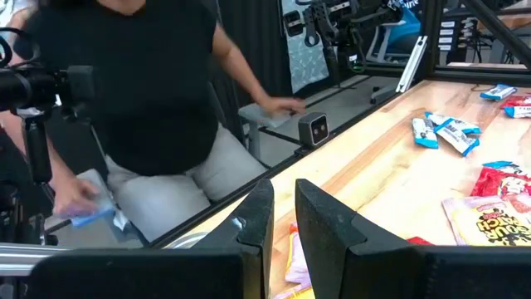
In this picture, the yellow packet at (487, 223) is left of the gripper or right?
right

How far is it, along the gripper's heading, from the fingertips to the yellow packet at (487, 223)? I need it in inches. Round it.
5

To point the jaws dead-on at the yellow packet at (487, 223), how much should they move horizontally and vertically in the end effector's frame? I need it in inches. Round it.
8 to the right and 4 down

